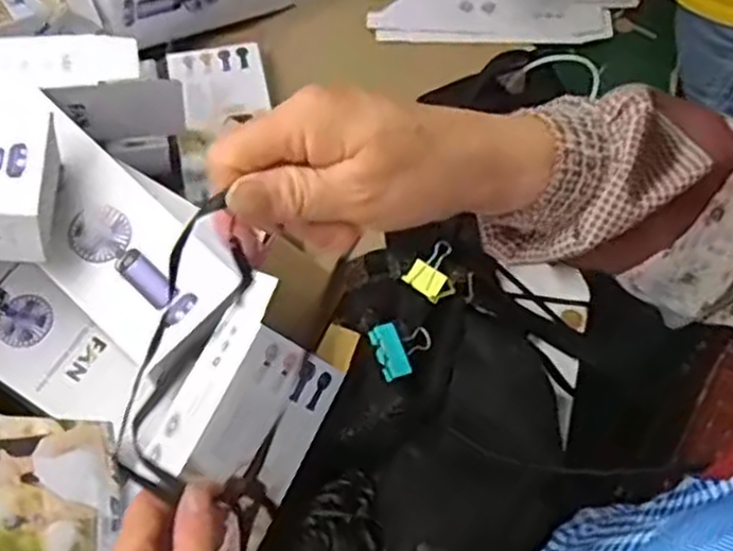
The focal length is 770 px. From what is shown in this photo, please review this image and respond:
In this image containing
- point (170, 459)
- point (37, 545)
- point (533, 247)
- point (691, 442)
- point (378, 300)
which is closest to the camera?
point (533, 247)

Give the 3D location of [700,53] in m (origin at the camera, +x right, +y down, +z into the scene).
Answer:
(0.345, -0.230, 0.857)

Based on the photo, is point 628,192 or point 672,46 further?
point 672,46

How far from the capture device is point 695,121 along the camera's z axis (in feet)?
1.144

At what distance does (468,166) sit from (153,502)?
231mm

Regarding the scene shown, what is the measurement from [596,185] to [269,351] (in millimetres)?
271

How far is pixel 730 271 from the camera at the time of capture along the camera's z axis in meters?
0.351

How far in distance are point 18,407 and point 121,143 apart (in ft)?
0.837

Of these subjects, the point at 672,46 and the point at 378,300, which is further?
the point at 672,46

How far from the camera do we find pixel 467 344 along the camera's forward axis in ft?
2.047

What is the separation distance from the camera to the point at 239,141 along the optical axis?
300mm

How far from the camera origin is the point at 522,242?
0.358m

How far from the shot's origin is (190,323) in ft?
1.799

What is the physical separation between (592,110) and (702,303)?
104mm

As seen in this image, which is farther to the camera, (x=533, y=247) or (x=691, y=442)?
(x=691, y=442)

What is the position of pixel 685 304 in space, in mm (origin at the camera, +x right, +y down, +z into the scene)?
(147, 14, 377)

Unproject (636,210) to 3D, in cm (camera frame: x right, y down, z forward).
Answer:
(10.5, -2.5, 31.7)

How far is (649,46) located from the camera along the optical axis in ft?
2.942

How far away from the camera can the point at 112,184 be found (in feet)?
1.882

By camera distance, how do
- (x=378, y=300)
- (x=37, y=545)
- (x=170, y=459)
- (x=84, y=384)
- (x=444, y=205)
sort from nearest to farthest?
1. (x=444, y=205)
2. (x=37, y=545)
3. (x=170, y=459)
4. (x=84, y=384)
5. (x=378, y=300)

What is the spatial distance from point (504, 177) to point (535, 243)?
5.1cm

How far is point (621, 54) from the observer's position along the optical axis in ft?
2.946

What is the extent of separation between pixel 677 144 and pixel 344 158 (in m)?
0.138
